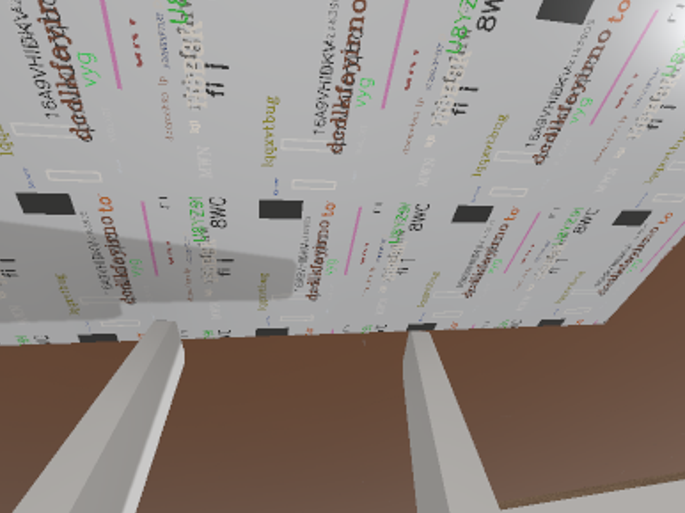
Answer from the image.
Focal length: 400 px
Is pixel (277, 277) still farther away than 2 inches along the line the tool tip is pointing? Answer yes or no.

no

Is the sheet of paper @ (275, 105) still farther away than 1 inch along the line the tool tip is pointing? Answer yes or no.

no

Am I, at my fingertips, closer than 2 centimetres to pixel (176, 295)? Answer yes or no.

no

